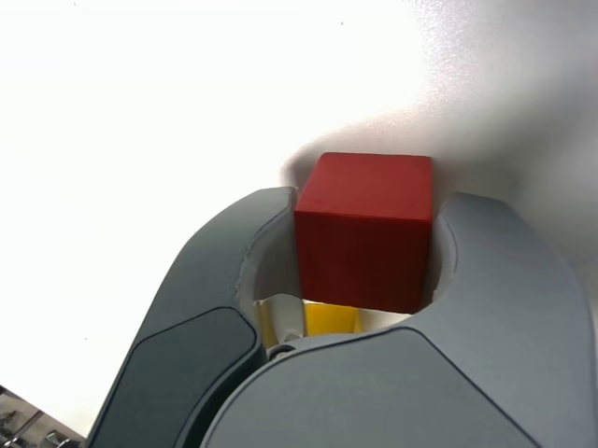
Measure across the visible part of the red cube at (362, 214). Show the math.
Physical span ≈ 5.4 cm
Edges: (357, 306), (367, 154)
Span in pixels = sqrt((367 - 357)^2 + (306 - 154)^2) = 152 px
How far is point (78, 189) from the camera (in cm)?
19.2
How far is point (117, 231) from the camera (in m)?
0.204
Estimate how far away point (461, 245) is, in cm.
8.0
